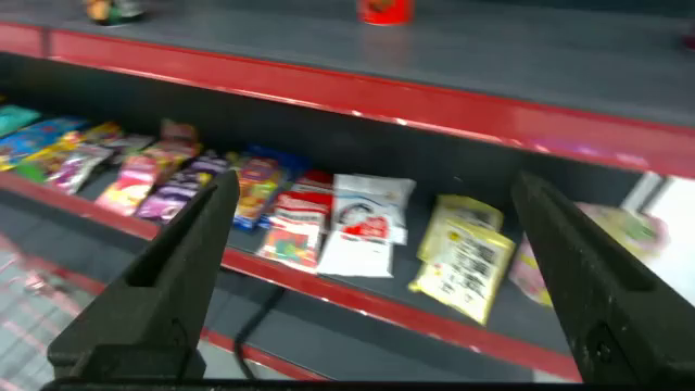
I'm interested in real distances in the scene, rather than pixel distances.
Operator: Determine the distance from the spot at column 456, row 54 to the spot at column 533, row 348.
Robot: 49.2 cm
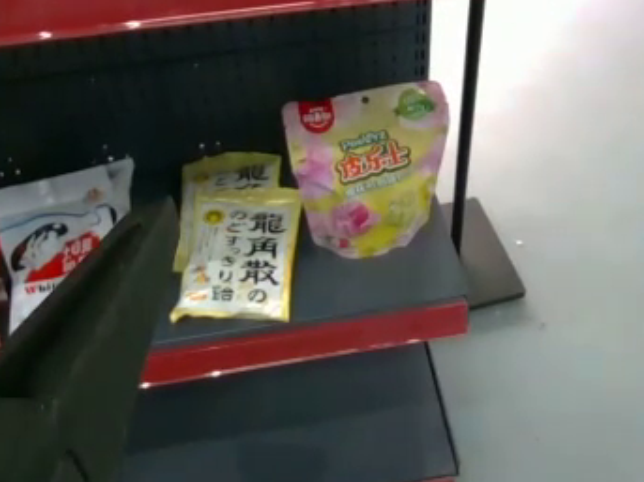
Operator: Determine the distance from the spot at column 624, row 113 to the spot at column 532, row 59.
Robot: 29.9 cm
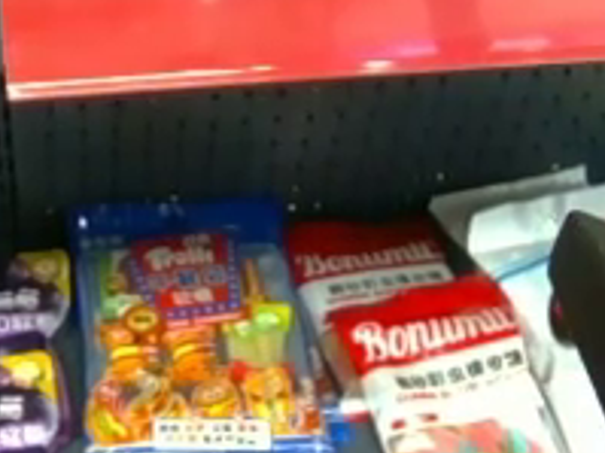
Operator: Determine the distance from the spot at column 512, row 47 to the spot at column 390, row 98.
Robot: 43.7 cm
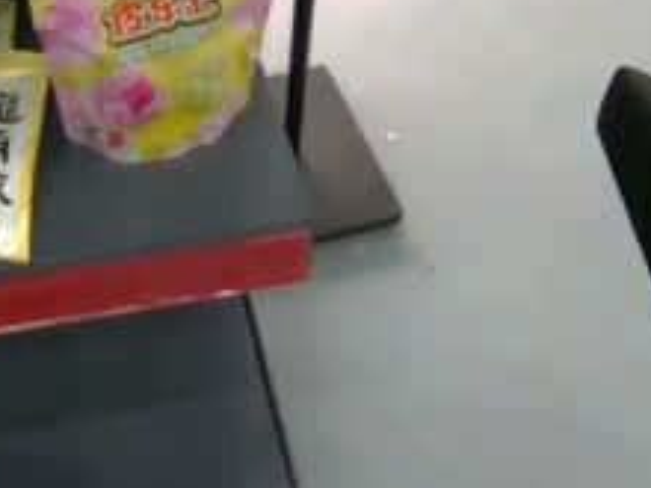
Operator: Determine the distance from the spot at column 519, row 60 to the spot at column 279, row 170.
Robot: 87.6 cm
